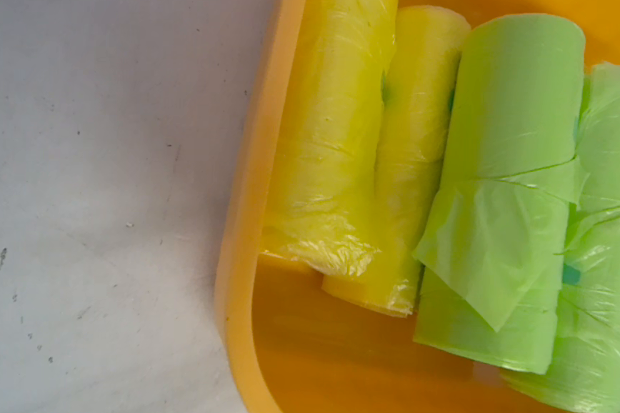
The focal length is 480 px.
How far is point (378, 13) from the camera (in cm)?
19.8
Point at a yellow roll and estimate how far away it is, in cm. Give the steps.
Location: (419, 83)
Endpoints: (365, 307), (447, 10)
Span in the image = sqrt((447 - 365)**2 + (307 - 10)**2) = 308 px
Actual span ~ 13.0 cm
Depth = focal length * actual span / span in the image = 480 * 13.0 / 308 = 20.3 cm
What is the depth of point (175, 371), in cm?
19.6
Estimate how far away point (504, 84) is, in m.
0.188
